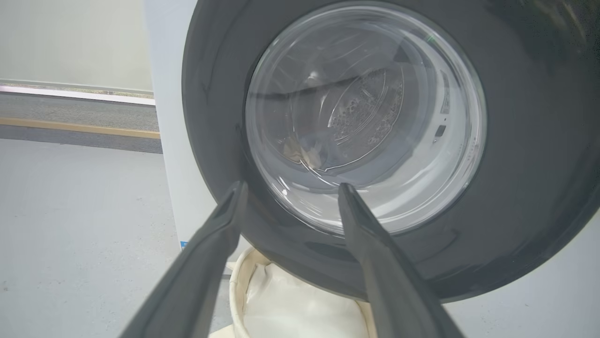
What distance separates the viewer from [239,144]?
39.7 cm

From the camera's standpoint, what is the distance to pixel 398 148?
1.484ft

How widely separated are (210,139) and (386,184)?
1.163 feet

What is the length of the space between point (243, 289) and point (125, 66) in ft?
4.570

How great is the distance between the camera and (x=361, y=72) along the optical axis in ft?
1.289

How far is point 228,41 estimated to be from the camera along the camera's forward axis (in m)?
0.316

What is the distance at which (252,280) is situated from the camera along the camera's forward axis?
20.13 inches

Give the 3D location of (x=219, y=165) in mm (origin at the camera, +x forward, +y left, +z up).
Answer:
(401, 137, -5)

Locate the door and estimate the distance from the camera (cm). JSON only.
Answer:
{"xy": [215, 117], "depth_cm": 35.9}

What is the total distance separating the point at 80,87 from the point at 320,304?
1714 millimetres

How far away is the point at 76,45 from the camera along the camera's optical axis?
118.4 cm

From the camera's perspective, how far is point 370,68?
388 millimetres

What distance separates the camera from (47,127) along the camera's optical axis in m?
1.200

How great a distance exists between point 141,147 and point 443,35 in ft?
4.593

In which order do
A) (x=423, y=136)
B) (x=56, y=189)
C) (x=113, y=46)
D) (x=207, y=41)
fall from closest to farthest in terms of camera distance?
(x=207, y=41) < (x=423, y=136) < (x=56, y=189) < (x=113, y=46)

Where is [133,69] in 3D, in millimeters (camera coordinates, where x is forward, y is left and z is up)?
(1251, 913, 518)

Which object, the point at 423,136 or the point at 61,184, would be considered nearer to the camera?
the point at 423,136

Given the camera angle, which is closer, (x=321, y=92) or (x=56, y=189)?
(x=321, y=92)
